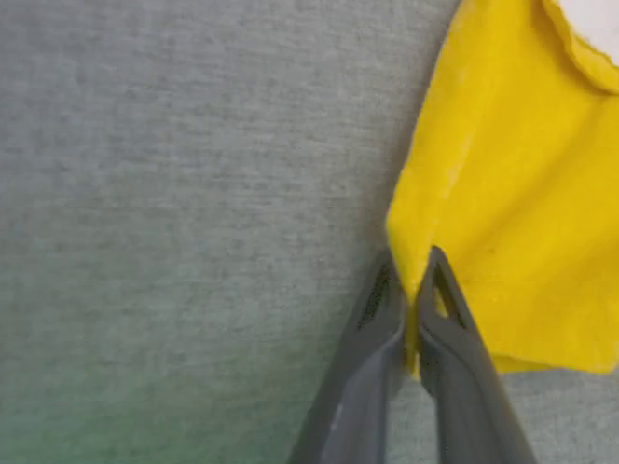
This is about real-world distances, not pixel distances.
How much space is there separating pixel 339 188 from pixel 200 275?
1.32 inches

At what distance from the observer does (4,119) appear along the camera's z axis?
8.7cm

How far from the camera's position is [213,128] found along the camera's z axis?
95 mm

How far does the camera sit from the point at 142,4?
98 mm

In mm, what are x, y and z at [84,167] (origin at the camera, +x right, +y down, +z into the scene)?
(-39, -12, 88)

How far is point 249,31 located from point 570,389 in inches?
4.59

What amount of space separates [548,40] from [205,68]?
10.1 cm

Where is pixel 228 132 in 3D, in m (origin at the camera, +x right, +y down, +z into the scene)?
(-0.016, -0.020, 0.096)

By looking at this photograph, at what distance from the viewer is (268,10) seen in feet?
0.34

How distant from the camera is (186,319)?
0.285 feet

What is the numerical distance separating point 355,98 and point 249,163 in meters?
0.03

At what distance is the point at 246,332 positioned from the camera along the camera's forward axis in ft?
0.29

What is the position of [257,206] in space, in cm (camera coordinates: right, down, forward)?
(-1.0, -0.5, 9.4)

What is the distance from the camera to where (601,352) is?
0.314 ft

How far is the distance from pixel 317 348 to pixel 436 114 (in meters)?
0.06

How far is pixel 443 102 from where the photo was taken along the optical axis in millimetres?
108

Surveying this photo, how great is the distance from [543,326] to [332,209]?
0.185 ft

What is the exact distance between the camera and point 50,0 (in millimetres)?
93

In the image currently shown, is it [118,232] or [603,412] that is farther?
[603,412]

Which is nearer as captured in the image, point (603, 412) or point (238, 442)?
point (238, 442)
